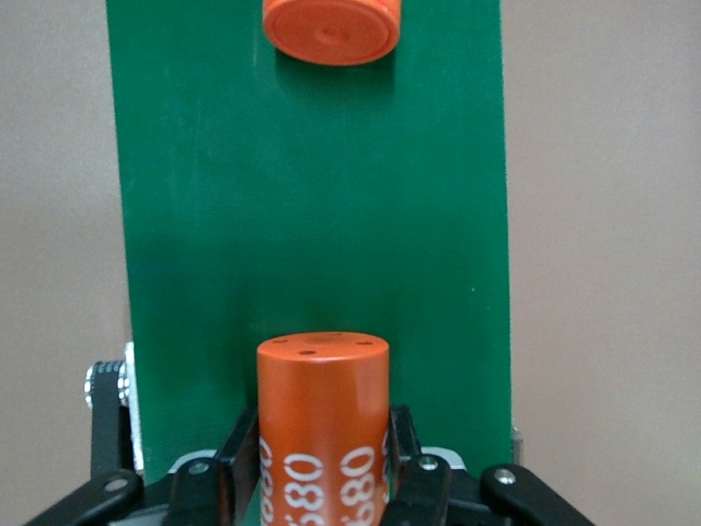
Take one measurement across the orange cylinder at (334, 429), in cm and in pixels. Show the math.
True size ≈ 4.2 cm
Edge pixels: (259, 429), (388, 429)
Size in pixels = 388 - 259 = 129 px
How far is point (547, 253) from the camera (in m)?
0.265
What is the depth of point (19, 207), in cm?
20.1
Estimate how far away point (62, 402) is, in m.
0.208
